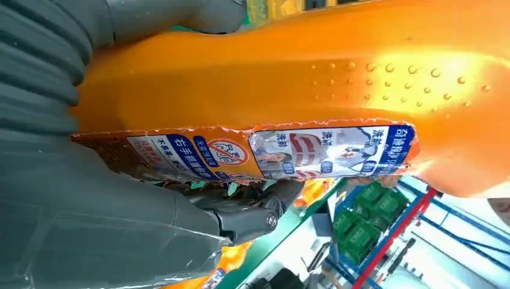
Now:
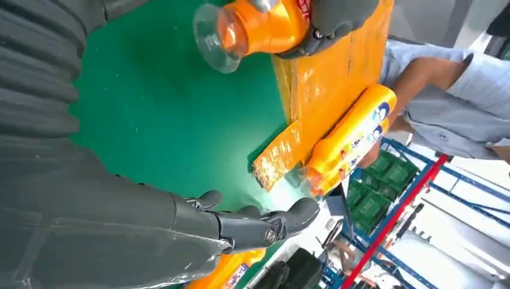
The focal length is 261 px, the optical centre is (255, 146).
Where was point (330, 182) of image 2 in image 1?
[314, 194]
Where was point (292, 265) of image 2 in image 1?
[275, 282]
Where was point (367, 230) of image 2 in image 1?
[357, 261]
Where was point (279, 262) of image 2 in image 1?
[260, 279]
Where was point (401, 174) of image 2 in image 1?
[391, 204]
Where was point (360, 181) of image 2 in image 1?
[351, 210]
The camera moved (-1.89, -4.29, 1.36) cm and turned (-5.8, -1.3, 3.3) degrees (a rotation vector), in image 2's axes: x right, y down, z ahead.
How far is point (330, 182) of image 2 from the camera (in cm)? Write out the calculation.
Match in image 1: (314, 194)
Lens distortion: small
Corrected for the turn = (314, 194) rotated by (5.8, 1.3, -3.3) degrees = (321, 164)
Disparity in y = 164 - 182 = -18 px
Pixels from centre = 164 - 146 = 18 px
Depth = (focal length * move down - pixels from centre * move ahead) / disparity = (261 * (-4.29) - 18 * 1.36) / (-18) = (-1119.69 - 24.48) / (-18) = -1144.17 / (-18) = 63.6 cm
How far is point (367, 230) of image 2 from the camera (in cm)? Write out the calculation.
Match in image 1: (357, 261)
Lens distortion: small
Corrected for the turn = (357, 261) rotated by (5.8, 1.3, -3.3) degrees = (366, 226)
Disparity in y = 226 - 230 = -4 px, too small to triangulate
Depth ≈ 259.7 cm
